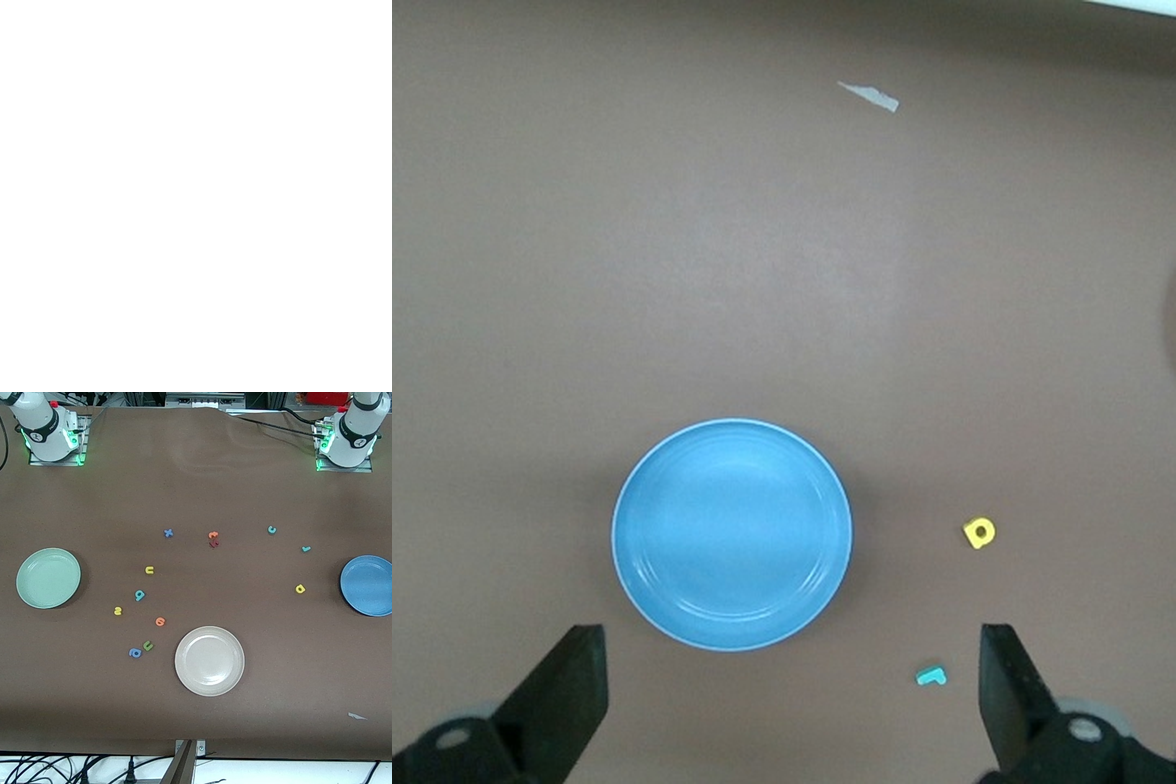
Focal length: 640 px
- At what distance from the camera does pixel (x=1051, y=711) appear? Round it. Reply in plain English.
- Looks like 11 cm.
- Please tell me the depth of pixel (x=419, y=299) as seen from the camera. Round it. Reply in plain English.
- Depth: 54 cm.
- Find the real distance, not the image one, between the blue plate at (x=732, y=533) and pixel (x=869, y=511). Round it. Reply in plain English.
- I get 12 cm.
